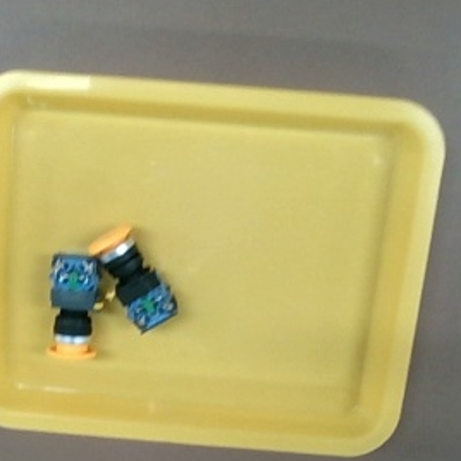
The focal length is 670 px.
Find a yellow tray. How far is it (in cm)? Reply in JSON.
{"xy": [277, 205], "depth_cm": 50.2}
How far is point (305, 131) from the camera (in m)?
0.488
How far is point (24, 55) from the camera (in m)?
0.484
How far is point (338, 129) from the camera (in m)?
0.484
